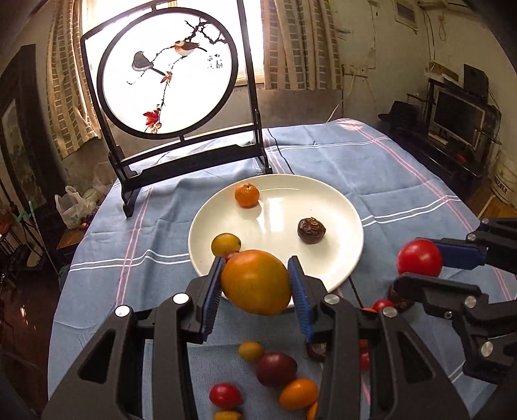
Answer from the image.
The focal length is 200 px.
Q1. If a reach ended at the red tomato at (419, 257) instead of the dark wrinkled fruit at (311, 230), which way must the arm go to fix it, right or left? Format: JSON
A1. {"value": "left"}

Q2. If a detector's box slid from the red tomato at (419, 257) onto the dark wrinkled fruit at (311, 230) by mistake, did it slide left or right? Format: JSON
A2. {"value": "left"}

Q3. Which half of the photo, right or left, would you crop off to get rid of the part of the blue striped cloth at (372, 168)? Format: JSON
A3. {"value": "right"}

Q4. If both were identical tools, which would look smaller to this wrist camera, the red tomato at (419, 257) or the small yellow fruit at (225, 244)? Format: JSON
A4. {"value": "the small yellow fruit"}

